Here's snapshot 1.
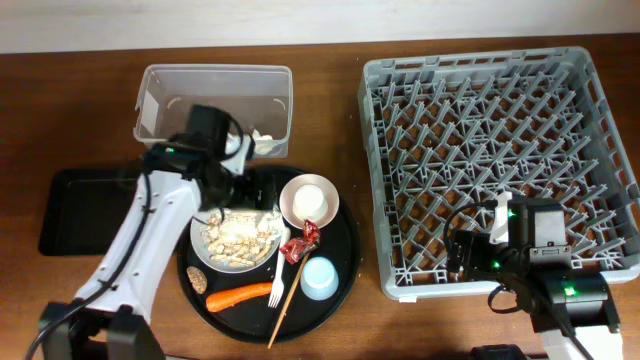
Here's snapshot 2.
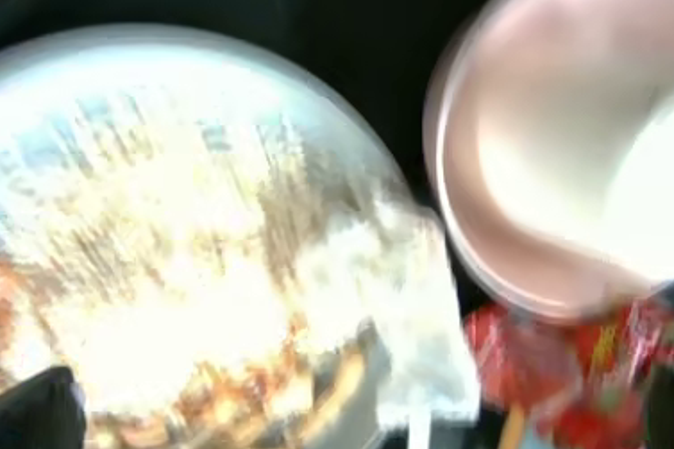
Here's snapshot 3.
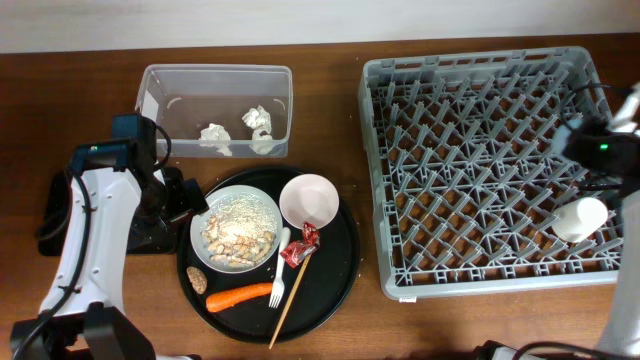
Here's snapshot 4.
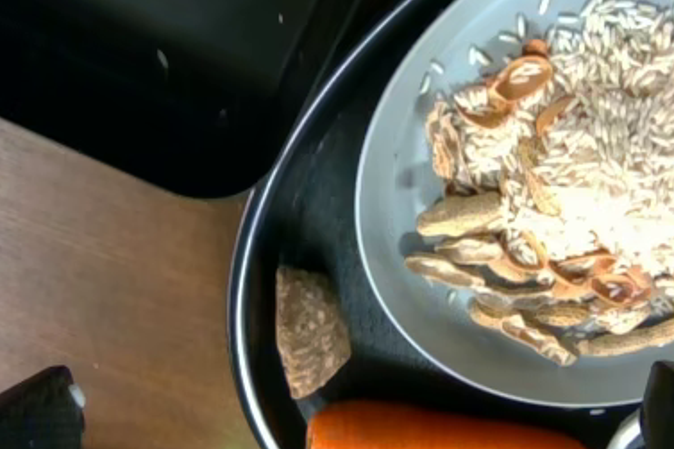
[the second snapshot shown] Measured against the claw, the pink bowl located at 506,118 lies right.
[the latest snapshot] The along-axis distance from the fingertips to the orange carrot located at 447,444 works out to 10 cm.
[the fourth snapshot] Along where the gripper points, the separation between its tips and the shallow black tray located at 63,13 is 13 cm.
